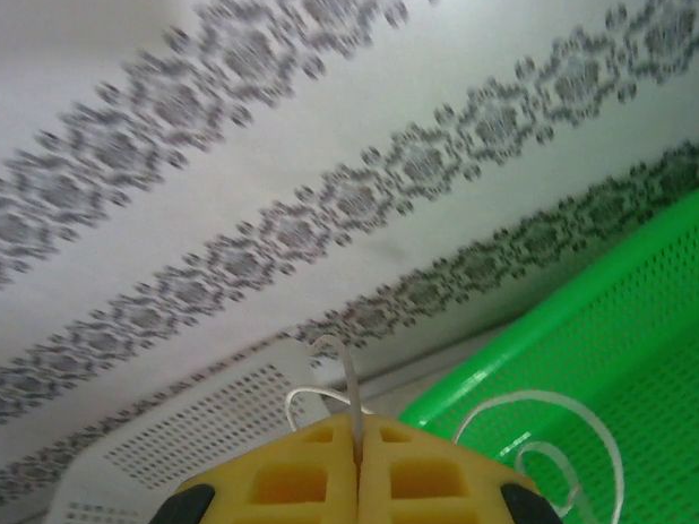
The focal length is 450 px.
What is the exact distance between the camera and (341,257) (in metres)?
0.399

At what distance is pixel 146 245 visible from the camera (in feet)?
1.214

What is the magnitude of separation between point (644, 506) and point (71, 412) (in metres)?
0.579

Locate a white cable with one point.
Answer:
(354, 395)

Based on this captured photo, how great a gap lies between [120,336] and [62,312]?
56 mm

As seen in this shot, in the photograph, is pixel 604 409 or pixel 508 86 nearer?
pixel 508 86

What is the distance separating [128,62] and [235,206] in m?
0.120

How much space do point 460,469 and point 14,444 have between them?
2.260 ft

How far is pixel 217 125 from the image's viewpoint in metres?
0.307

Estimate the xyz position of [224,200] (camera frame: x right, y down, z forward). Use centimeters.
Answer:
(-9.8, -4.8, 34.8)

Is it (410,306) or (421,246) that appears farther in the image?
(410,306)

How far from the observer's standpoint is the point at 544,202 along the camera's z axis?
14.86 inches

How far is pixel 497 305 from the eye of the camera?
0.461 m

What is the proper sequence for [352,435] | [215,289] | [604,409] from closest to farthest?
[352,435], [604,409], [215,289]

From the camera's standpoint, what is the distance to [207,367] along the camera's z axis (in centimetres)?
48.7

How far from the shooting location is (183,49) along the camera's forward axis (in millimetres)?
273

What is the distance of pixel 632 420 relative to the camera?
33.6 cm

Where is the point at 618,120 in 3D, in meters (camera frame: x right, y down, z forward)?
(0.201, -0.106, 0.330)
